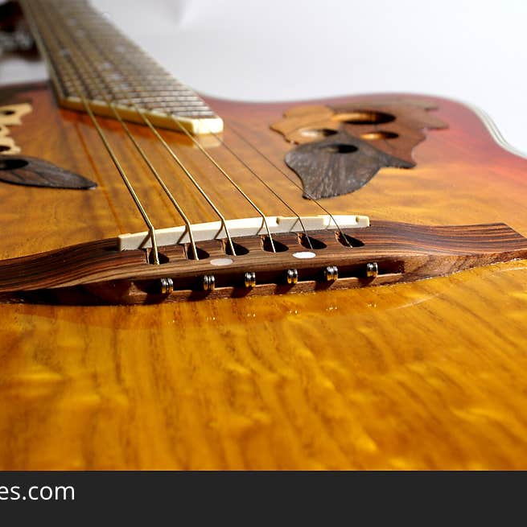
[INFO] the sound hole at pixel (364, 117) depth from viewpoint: 74.7 cm
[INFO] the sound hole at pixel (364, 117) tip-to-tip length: 4.0 cm
